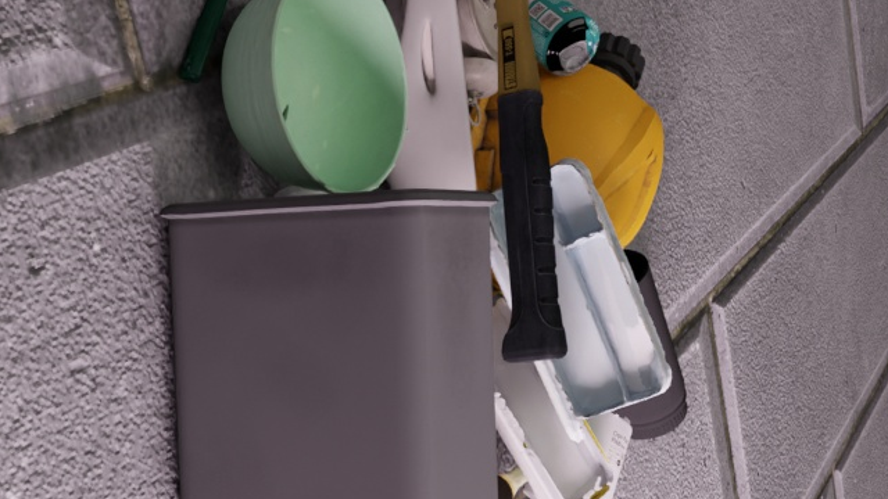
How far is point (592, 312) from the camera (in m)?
0.94
